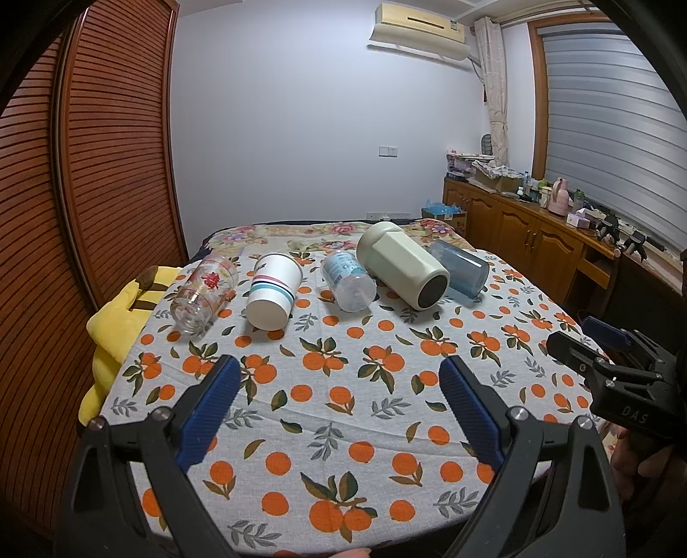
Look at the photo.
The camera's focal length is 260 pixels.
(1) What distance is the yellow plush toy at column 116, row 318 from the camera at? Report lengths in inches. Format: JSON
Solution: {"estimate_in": 15}
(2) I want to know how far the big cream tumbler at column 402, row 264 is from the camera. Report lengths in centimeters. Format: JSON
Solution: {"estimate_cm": 35}
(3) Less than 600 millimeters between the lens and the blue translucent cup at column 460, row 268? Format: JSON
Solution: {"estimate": true}
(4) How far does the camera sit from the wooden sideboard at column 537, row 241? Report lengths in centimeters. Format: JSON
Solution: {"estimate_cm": 124}
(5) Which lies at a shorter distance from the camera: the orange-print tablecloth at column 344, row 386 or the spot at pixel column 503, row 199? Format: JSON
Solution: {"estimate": "orange-print tablecloth at column 344, row 386"}
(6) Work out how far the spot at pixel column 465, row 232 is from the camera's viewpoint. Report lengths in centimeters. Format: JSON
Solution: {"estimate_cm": 195}
